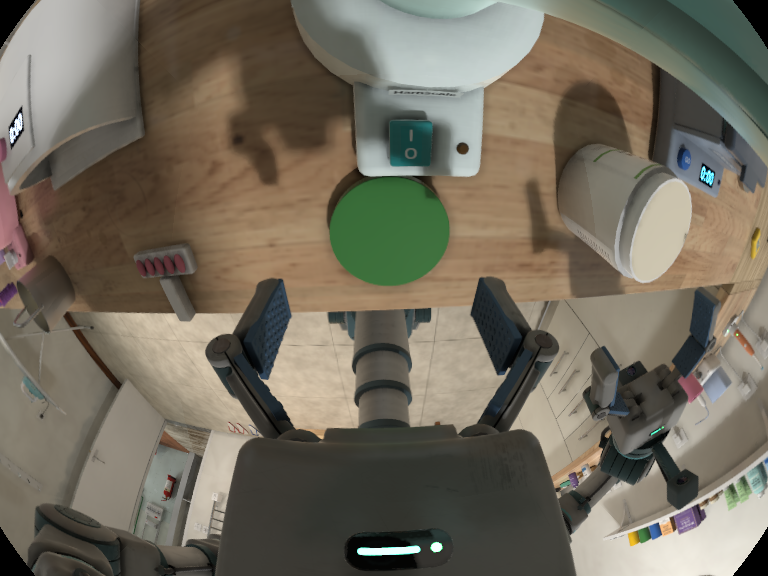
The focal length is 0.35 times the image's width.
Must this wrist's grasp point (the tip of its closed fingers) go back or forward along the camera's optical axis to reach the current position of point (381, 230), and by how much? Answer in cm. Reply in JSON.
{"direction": "forward", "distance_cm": 5.4}

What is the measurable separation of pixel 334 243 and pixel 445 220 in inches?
3.22

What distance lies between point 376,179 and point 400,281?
3.27 inches

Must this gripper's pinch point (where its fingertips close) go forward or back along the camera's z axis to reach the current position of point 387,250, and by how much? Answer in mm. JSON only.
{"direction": "forward", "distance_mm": 64}

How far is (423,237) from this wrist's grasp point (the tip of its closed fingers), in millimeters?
77

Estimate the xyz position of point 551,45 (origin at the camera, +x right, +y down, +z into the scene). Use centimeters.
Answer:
(12.4, -17.9, 11.6)

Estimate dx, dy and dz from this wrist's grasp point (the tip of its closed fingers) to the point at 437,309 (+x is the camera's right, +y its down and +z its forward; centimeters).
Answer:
(28.9, 11.1, 130.7)

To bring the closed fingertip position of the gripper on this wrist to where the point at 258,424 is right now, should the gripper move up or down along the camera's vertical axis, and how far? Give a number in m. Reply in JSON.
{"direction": "down", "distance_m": 0.039}

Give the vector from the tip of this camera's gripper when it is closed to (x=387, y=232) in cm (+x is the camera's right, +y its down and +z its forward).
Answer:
(0.4, -4.4, 5.5)

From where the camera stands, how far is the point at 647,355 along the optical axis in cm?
63.3

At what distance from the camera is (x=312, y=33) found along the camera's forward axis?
9.0 cm

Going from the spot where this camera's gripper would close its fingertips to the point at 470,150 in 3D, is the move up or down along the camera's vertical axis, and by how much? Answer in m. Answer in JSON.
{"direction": "up", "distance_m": 0.089}

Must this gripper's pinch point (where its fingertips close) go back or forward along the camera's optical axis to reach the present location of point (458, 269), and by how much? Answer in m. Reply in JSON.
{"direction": "forward", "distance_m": 0.092}

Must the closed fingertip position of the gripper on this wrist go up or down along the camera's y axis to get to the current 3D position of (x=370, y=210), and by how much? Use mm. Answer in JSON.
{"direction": "up", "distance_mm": 57}

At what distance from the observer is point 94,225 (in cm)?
17.6

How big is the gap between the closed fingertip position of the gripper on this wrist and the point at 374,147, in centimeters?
8.8

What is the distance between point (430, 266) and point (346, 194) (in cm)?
8.4

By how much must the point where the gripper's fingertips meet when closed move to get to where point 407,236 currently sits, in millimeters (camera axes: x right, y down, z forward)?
(18, -41, 57)

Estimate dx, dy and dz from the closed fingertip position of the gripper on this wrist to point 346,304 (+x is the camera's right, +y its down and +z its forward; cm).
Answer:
(-3.3, 1.1, 11.1)

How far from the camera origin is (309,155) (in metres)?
0.170
